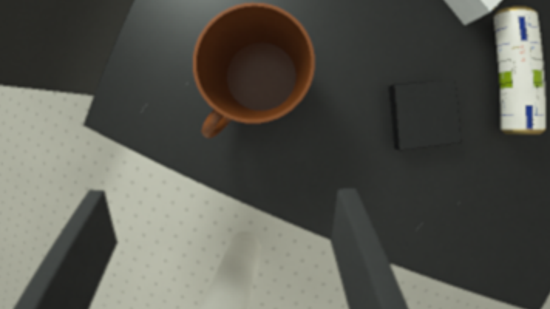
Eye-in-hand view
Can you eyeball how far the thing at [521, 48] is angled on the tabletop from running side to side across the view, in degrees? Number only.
89
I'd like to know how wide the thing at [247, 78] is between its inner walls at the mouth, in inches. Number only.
3.5
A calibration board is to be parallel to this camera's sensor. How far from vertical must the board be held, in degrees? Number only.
84
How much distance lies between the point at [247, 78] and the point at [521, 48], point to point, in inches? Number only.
11.6
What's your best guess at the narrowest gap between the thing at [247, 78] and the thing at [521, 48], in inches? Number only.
8.7
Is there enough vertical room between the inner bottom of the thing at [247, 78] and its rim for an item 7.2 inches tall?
no
